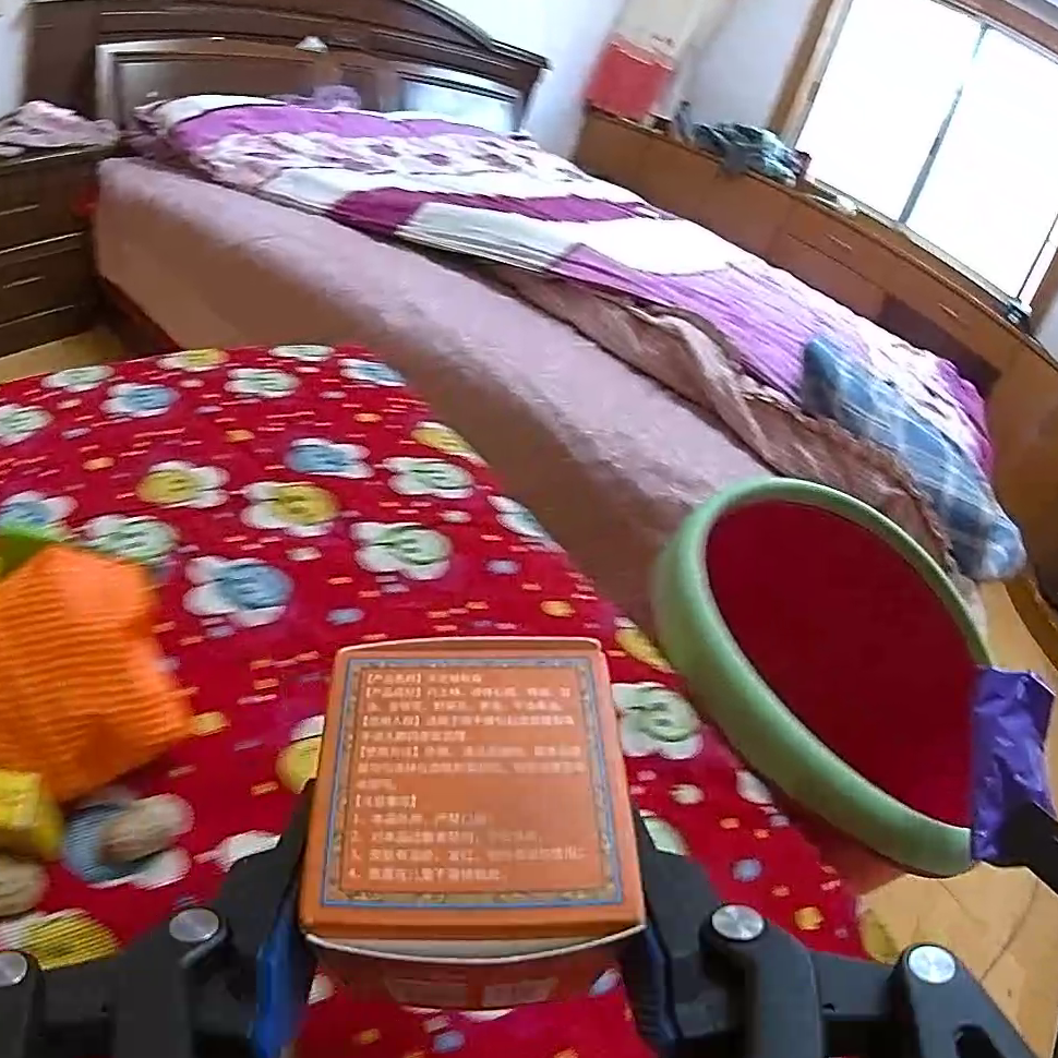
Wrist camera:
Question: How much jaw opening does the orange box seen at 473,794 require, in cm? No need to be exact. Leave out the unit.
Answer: 4

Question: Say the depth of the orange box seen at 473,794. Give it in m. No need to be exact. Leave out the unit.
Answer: 0.09

